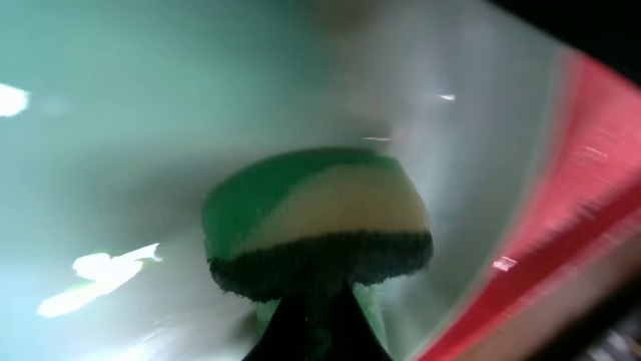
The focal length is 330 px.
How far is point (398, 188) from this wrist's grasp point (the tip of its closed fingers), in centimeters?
4.0

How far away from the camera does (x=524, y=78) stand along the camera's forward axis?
0.108 meters

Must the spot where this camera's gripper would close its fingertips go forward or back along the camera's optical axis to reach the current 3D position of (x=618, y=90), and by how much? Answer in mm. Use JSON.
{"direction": "forward", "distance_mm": 43}

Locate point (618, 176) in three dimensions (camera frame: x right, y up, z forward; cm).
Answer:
(16.4, 0.2, 17.8)

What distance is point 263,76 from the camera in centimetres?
7.0

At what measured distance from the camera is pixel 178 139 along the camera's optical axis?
0.225ft

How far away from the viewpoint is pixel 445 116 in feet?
0.329

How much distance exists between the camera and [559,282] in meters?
0.213

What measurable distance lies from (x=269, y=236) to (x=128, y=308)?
4.2 centimetres

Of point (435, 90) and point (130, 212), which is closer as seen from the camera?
point (130, 212)

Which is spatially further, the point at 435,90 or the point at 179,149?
the point at 435,90

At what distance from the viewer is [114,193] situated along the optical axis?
6.8 cm

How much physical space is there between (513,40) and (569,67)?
36mm

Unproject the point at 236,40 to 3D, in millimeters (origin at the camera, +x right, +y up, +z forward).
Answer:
(-17, 28, 64)

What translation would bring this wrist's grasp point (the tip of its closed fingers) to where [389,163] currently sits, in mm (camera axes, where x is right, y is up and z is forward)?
(21, 39, 3)

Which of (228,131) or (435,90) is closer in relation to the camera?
(228,131)

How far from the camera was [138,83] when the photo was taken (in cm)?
6.1

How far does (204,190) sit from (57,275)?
0.120 ft

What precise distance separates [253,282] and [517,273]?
0.161 metres

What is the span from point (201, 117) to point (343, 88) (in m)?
0.034

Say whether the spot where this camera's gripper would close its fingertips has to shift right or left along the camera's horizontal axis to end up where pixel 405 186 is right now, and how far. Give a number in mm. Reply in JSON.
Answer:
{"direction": "right", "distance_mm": 27}

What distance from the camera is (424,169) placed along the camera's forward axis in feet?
0.354

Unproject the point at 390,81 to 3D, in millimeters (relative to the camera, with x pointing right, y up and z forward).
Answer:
(18, 26, 84)

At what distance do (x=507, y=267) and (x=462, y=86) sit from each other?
0.387 ft

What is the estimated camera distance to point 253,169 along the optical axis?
79 millimetres
